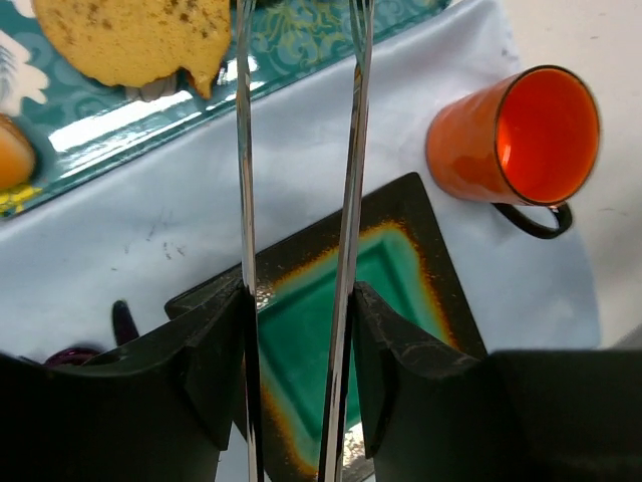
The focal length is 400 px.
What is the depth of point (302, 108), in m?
0.283
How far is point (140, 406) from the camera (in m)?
0.060
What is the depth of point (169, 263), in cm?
27.7
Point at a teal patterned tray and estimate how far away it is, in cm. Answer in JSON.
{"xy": [85, 128], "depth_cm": 25.1}
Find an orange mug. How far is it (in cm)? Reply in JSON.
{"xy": [518, 143], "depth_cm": 31.8}
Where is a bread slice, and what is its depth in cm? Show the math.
Pixel: (123, 42)
Edges: (56, 49), (228, 49)
Apparent size = 228 - 56 = 172 px
Actual size: about 9.7 cm
Depth = focal length * actual size / apparent size = 400 * 9.7 / 172 = 22.6 cm
